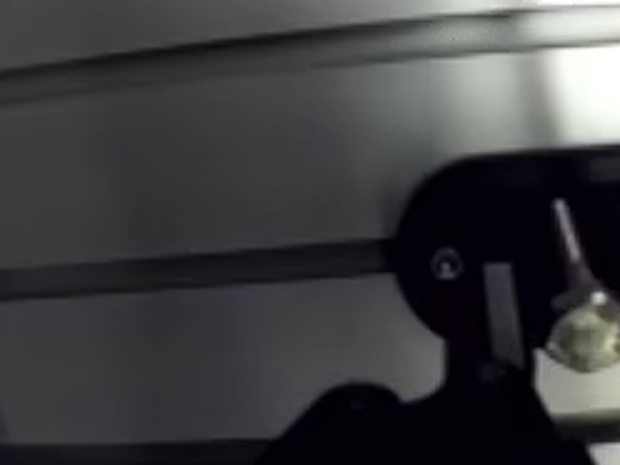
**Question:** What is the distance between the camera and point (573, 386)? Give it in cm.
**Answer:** 22.9 cm

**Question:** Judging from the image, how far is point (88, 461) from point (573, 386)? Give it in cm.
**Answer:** 13.1 cm

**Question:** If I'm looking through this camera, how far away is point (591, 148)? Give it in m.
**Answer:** 0.213 m

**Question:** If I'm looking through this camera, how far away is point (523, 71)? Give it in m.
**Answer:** 0.211 m

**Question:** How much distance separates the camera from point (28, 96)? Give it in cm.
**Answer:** 23.0 cm

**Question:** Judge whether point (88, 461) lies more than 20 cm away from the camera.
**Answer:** Yes

